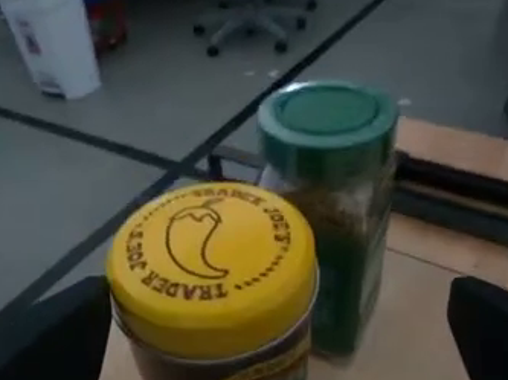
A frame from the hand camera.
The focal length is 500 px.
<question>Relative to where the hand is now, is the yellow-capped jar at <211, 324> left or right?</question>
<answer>Confirmed: left.</answer>
